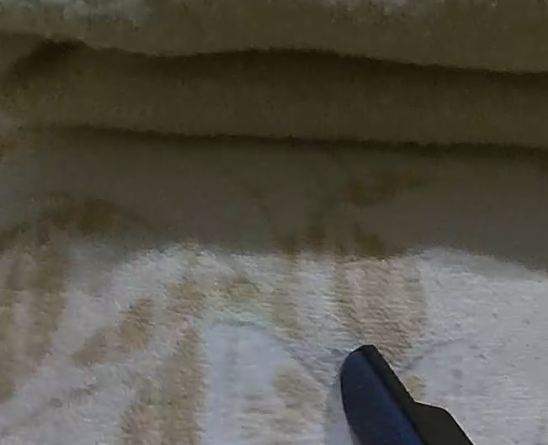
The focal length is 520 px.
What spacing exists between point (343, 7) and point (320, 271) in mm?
63

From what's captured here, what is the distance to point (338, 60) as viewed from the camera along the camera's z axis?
0.132 m

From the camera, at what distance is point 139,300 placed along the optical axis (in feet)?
0.377

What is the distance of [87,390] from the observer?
102mm

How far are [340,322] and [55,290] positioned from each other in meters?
0.067

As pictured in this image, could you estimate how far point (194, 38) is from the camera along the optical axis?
11.3 centimetres

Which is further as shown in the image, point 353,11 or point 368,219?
point 368,219

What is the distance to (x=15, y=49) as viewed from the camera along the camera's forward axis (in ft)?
0.351

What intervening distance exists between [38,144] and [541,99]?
0.149m

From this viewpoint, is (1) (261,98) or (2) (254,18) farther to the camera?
(1) (261,98)

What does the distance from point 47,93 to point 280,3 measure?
61 millimetres

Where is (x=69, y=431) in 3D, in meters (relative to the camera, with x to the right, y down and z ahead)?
(-0.042, 0.045, 0.098)

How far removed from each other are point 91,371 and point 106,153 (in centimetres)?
6.0

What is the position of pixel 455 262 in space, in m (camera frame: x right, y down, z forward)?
(0.051, 0.011, 0.138)

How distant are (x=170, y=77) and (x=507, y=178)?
11.2 cm

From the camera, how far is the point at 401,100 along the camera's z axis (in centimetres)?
13.8

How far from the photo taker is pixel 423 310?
12.7 centimetres

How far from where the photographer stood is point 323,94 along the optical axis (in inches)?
5.30

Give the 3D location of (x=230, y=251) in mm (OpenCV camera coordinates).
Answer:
(-11, 7, 127)

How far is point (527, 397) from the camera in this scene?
121 millimetres
